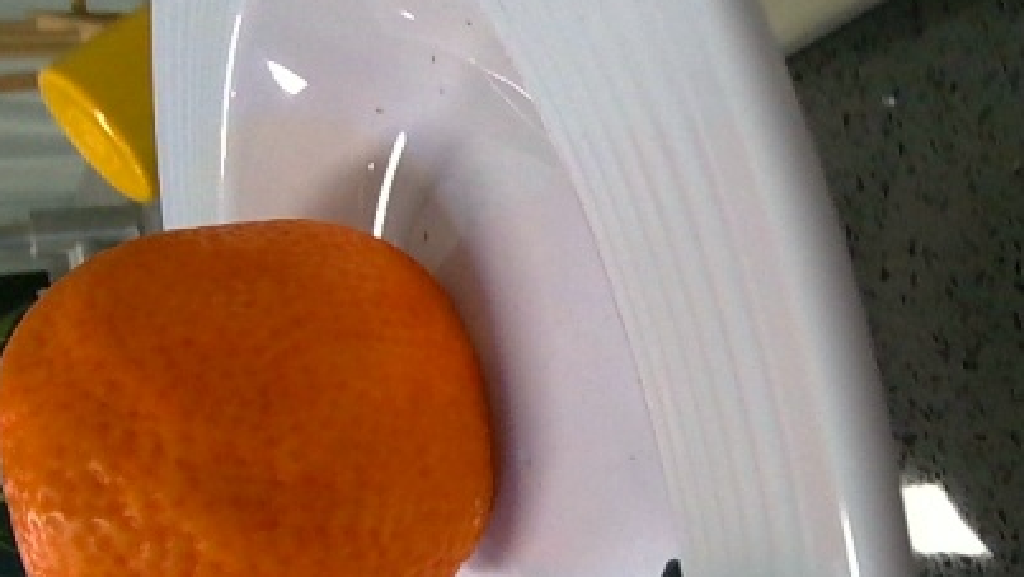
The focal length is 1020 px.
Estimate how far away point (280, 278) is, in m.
0.138
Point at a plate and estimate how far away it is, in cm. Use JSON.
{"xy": [461, 29], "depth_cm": 13.4}
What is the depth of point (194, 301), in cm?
13.0
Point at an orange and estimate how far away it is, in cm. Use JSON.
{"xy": [247, 438], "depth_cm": 12.3}
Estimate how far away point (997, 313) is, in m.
0.185
